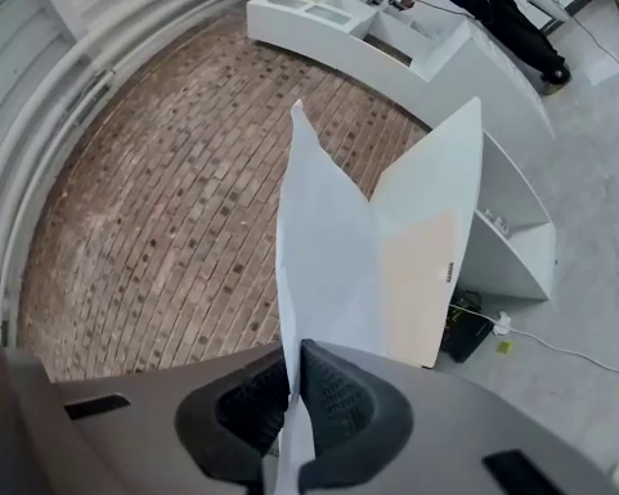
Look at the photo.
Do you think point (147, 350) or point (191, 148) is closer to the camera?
Point (147, 350).
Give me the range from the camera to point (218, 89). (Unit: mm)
921 millimetres.
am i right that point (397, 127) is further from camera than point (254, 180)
Yes.
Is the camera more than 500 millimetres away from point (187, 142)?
Yes.
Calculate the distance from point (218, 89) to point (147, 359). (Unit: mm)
1562 millimetres.
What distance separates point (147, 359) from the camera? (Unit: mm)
705 millimetres.
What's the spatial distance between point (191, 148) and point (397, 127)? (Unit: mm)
1260 millimetres.
